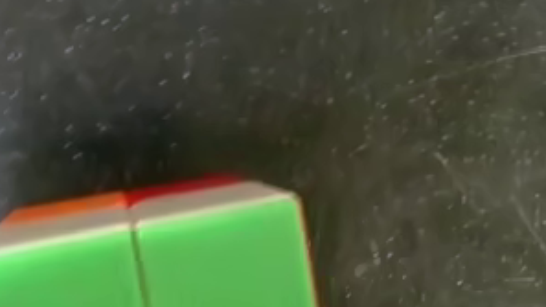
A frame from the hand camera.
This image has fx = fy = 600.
> What's the depth of the bench @ column 445, row 41 in this frame?
I'd say 0.152 m.
> How far does the camera sit from the spot at pixel column 197, row 120?
I'd say 0.137 m.
> Q: distance between the spot at pixel column 519, row 254 and the bench @ column 445, row 41?
The distance is about 0.056 m.
> How far does the spot at pixel column 311, row 15 lie from the point of view of this shot?
I'd estimate 0.143 m.
> Depth to the spot at pixel column 107, row 26, please.
0.134 m from the camera.
> please estimate depth for the spot at pixel column 21, row 28
The depth is 0.130 m.
